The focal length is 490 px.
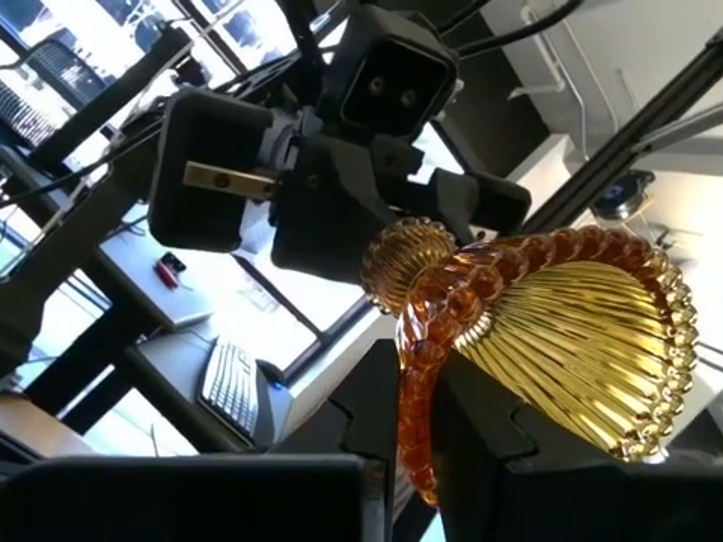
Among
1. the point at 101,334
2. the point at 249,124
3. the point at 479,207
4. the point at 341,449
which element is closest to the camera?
the point at 341,449

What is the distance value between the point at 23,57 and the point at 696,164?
3672 mm

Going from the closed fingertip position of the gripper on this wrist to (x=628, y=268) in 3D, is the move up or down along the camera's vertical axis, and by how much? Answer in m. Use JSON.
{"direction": "up", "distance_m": 0.021}

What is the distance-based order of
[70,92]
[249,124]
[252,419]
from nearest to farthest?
1. [249,124]
2. [252,419]
3. [70,92]

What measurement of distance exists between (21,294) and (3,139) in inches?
93.41

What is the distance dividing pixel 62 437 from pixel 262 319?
9.532 ft

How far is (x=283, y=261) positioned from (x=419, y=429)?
0.396 feet

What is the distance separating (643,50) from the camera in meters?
2.348

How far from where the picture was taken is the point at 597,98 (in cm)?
278.8

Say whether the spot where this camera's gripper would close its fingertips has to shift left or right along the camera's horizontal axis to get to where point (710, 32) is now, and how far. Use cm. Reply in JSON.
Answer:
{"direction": "right", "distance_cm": 146.0}

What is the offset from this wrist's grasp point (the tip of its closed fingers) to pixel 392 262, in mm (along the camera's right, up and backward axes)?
(0, 23, -50)

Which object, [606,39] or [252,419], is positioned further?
[606,39]

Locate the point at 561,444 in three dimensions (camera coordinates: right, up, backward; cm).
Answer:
(2.5, -2.2, -6.1)

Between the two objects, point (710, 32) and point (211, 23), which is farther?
point (211, 23)

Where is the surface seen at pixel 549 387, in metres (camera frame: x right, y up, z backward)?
(0.050, -0.031, -0.129)

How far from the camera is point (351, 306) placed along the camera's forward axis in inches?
145.83

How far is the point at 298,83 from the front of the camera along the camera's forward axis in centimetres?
30.8

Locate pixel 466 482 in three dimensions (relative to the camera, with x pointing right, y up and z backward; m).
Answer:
(0.015, -0.030, -0.069)

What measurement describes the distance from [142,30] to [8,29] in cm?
70.2

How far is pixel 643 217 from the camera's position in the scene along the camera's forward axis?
300.3cm

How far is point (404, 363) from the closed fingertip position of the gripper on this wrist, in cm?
1.8

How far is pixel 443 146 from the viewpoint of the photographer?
3.394 meters

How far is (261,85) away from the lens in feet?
1.053

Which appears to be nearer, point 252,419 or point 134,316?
point 134,316

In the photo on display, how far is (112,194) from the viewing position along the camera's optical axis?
0.513m

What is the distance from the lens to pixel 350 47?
0.226 metres

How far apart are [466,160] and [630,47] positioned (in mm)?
1128
